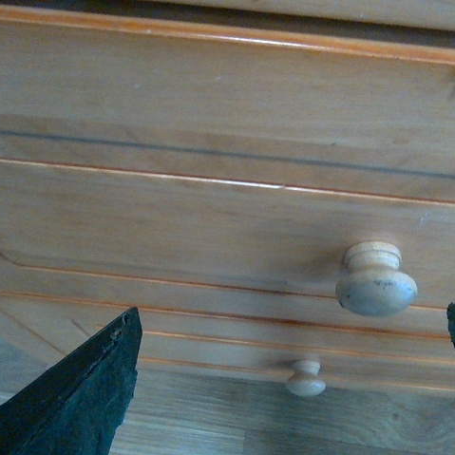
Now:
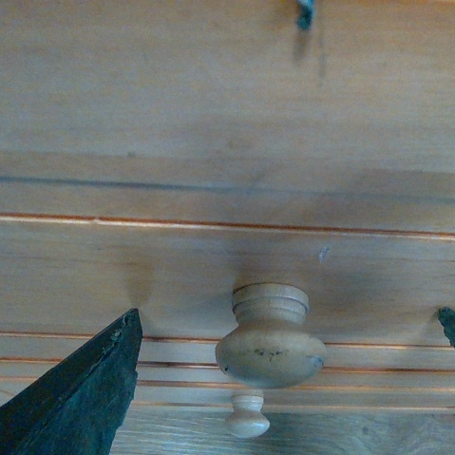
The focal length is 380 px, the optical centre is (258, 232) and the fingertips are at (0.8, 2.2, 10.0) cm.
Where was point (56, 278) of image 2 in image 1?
[228, 230]
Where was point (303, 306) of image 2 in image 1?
[398, 259]
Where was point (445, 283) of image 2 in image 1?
out of view
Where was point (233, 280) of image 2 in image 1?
[352, 237]
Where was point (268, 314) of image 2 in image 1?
[377, 262]
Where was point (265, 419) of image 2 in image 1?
[321, 381]
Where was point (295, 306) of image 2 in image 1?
[395, 258]
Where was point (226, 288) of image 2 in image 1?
[345, 244]
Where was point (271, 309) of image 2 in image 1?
[379, 258]
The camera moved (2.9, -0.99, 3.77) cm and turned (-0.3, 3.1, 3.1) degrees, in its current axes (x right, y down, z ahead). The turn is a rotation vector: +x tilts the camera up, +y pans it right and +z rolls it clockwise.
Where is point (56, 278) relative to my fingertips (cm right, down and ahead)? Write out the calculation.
Same point in image 1: (228, 230)
Lens distortion: small
With the camera's turn undone = (228, 230) rotated by (0.3, -3.1, -3.1) degrees = (207, 230)
Disparity in x = 207 − 56 = 151 px
Pixels from centre = 207 − 258 = -51 px
Depth = (focal length × move right − pixels from centre × move ahead) ÷ disparity = (380 × 2.9 − (-51) × 3.77) ÷ 151 = (1102 − (-192.27)) ÷ 151 = 1294.27 ÷ 151 = 8.6 cm
Right of the camera = (x − centre x) × depth ÷ focal length = (56 − 258) × 8.6 ÷ 380 = -4.6 cm
Down from the camera = (y − centre y) × depth ÷ focal length = (278 − 232) × 8.6 ÷ 380 = 1.0 cm
From the fingertips = (right, down, depth) − fingertips = (-4.6, 1.0, 8.6) − (0.8, 2.2, 10.0) = (-5.4, -1.2, -1.4) cm
Between the fingers? no
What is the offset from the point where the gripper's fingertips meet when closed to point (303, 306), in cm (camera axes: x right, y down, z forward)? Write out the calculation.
Same point in image 1: (398, 259)
Lens distortion: small
With the camera's turn undone = (398, 259) rotated by (0.3, -3.1, -3.1) degrees = (376, 250)
Disparity in x = 376 − 303 = 73 px
Pixels from centre = 376 − 258 = 118 px
Depth = (focal length × move right − pixels from centre × move ahead) ÷ disparity = (380 × 2.9 − 118 × 3.77) ÷ 73 = (1102 − 444.86) ÷ 73 = 657.14 ÷ 73 = 9.0 cm
Right of the camera = (x − centre x) × depth ÷ focal length = (303 − 258) × 9.0 ÷ 380 = 1.1 cm
Down from the camera = (y − centre y) × depth ÷ focal length = (306 − 232) × 9.0 ÷ 380 = 1.8 cm
From the fingertips = (right, down, depth) − fingertips = (1.1, 1.8, 9.0) − (0.8, 2.2, 10.0) = (0.3, -0.4, -1.0) cm
Between the fingers? yes
